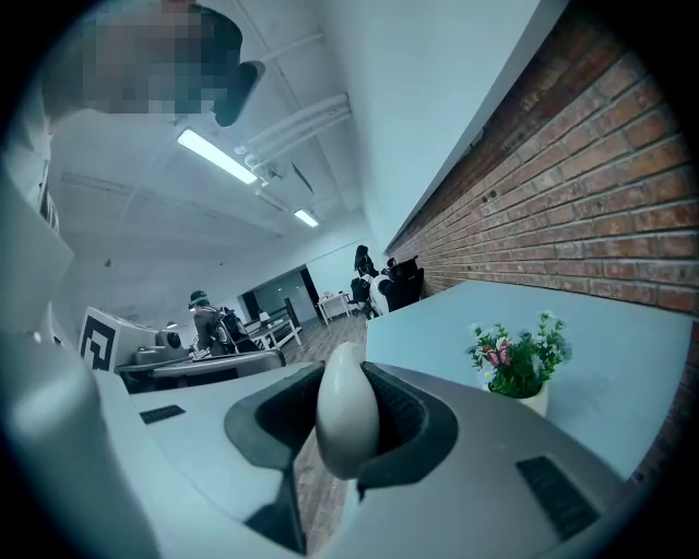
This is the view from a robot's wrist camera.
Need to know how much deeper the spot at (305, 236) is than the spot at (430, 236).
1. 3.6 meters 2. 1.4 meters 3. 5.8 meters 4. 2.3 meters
1.
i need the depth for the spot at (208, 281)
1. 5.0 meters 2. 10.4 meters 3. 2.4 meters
1.
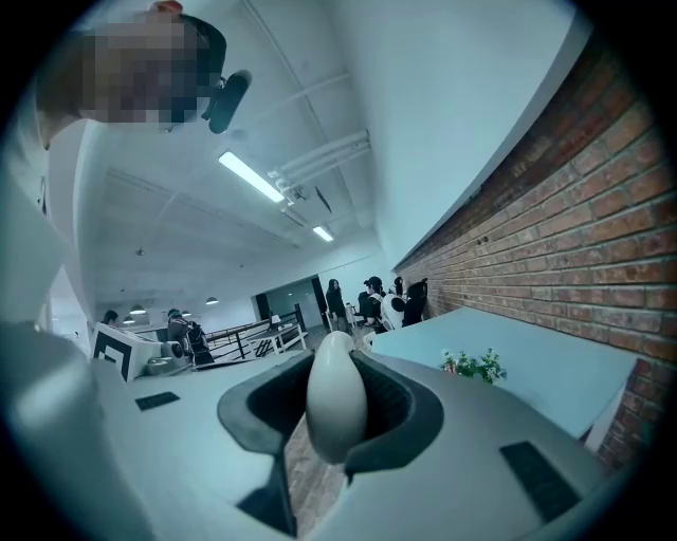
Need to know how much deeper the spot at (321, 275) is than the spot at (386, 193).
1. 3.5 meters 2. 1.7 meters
1.
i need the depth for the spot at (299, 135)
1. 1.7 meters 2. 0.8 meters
1.
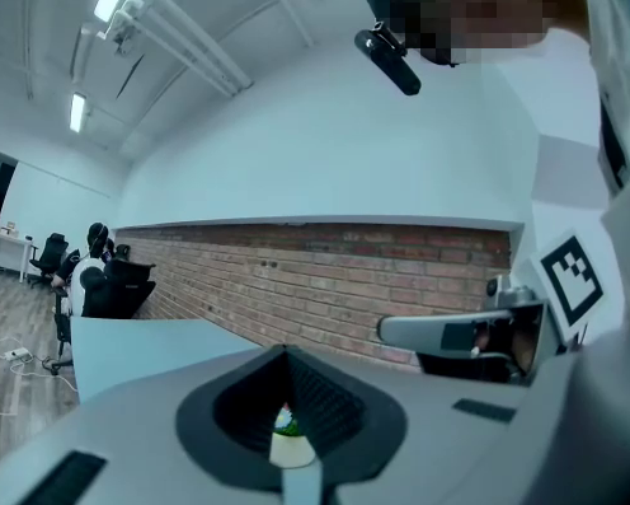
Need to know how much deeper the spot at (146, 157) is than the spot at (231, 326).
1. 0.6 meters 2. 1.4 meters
2.
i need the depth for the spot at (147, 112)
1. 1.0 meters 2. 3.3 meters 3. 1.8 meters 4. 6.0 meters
3.
